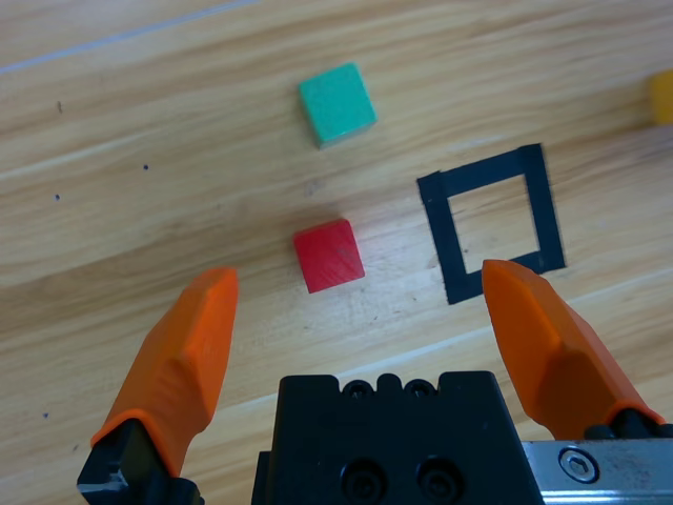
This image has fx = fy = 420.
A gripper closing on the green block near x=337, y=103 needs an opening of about 42 mm.
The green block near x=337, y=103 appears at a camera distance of 264 mm.
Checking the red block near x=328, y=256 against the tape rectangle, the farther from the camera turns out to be the tape rectangle.
